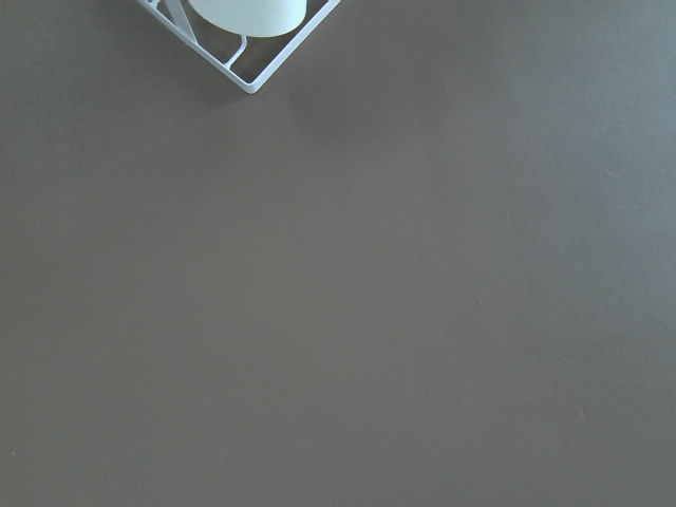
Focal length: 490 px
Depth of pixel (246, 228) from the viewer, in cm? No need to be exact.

Seen from the camera, pixel (246, 228) lies at a depth of 37 centimeters.

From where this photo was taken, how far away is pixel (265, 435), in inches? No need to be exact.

The depth of pixel (265, 435) is 14 inches.

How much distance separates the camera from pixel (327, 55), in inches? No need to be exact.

Pixel (327, 55) appears at a camera distance of 15 inches.

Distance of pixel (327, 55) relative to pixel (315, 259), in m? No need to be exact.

The real-world distance between pixel (315, 259) and pixel (327, 55) is approximately 0.16 meters.

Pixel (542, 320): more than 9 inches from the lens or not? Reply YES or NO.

YES.

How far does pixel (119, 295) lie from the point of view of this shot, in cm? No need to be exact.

Pixel (119, 295) appears at a camera distance of 35 centimeters.

